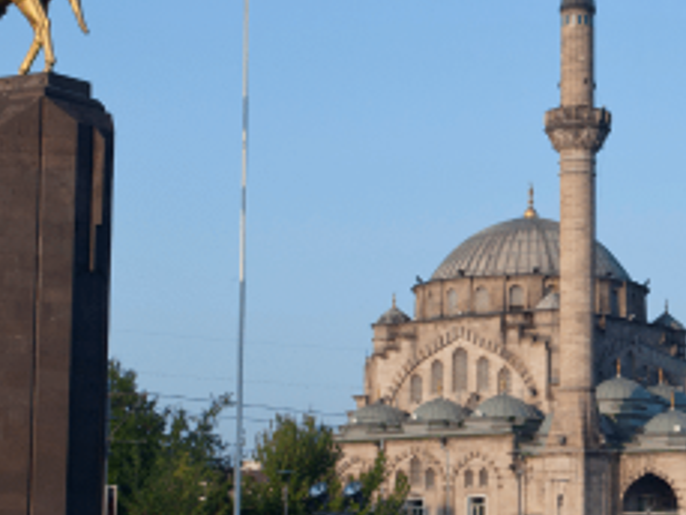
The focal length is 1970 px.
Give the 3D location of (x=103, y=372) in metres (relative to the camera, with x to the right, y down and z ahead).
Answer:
(-4.08, 1.97, 34.62)

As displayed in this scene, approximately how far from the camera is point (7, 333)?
33.6 meters

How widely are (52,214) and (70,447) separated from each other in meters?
3.94

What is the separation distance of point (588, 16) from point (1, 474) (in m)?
47.6

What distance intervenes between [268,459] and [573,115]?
18.7m

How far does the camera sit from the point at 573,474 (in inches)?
3047

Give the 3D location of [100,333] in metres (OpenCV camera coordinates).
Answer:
(-4.14, 1.30, 34.63)

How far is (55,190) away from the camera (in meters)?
34.2

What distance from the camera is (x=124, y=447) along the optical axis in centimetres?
5951

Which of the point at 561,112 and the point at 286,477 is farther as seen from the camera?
the point at 561,112

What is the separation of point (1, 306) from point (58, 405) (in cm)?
190

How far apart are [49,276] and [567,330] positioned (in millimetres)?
43647

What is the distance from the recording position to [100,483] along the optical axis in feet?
112

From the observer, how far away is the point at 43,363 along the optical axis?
33.7 m

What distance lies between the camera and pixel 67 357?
111 feet

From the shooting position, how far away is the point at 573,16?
7641cm

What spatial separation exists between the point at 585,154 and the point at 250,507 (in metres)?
22.5

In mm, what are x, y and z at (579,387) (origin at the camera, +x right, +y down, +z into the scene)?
(9243, 5109, 76980)

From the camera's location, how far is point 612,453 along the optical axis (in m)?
79.1
